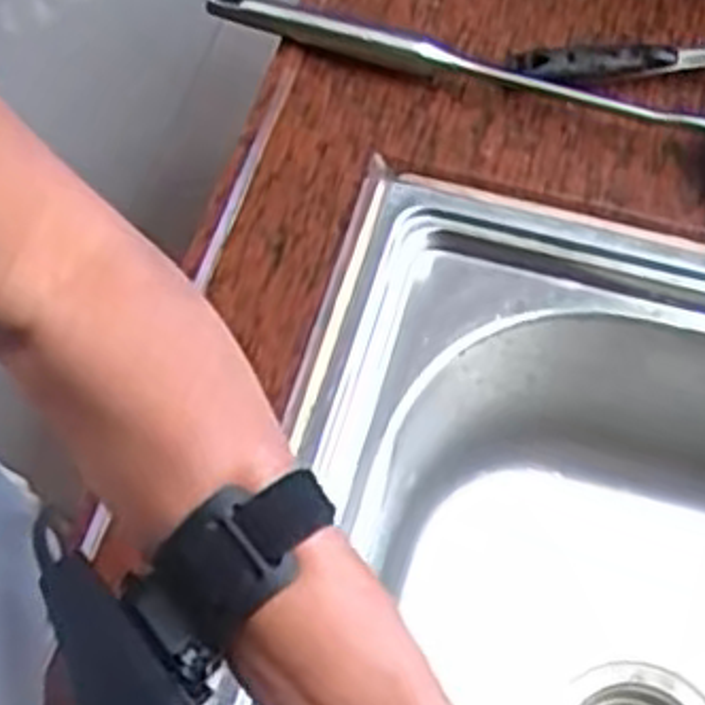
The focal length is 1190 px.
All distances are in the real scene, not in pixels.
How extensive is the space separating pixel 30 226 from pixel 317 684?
16.4 centimetres

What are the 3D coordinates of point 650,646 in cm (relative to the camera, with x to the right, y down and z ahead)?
(17.7, 17.3, 71.7)

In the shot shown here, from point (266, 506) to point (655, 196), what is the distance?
32.1 cm

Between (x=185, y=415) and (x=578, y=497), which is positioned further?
(x=578, y=497)

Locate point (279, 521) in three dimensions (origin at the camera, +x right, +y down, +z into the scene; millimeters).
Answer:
(-22, 51, 378)

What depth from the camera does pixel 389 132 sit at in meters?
0.63

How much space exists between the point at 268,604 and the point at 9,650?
124mm

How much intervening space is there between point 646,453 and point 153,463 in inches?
17.40

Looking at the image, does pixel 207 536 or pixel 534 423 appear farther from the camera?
pixel 534 423

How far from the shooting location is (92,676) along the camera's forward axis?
38.7cm

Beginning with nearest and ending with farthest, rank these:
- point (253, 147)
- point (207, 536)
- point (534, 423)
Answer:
1. point (207, 536)
2. point (253, 147)
3. point (534, 423)

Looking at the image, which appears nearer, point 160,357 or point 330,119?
point 160,357

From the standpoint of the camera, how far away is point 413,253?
62.5 centimetres

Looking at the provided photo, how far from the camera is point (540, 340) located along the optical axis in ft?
2.08

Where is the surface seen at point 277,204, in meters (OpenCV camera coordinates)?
(-0.039, -0.076, 0.609)

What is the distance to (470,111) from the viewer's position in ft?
2.08

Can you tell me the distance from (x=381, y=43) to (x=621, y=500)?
31.7cm

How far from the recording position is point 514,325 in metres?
0.61

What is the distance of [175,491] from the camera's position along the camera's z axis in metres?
0.38

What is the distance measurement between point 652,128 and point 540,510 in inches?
9.95

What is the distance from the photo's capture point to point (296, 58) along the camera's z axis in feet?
2.11

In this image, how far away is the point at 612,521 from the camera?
73.3cm

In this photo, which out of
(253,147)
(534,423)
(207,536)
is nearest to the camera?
(207,536)
